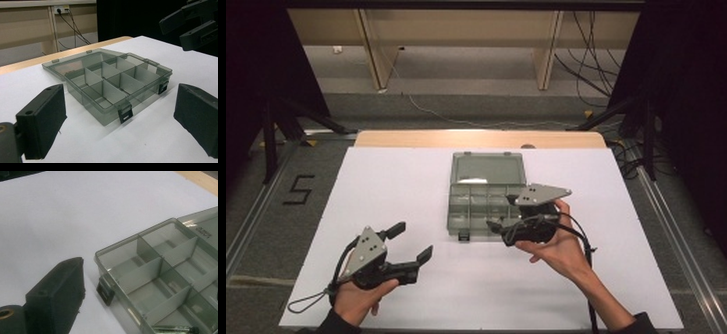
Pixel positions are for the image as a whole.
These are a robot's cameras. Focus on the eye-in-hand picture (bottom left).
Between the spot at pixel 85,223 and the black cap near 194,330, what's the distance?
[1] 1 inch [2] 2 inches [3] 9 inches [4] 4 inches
3
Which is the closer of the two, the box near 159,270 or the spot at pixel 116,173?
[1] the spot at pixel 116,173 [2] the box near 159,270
2
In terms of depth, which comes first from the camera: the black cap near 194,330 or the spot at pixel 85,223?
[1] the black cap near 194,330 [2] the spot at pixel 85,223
1
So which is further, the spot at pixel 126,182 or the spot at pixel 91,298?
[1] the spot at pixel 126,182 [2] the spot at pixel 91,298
1
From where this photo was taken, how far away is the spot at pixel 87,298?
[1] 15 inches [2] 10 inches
2
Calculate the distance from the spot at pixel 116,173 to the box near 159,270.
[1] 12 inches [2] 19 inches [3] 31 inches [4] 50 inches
1
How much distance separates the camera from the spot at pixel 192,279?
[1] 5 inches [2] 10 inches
2
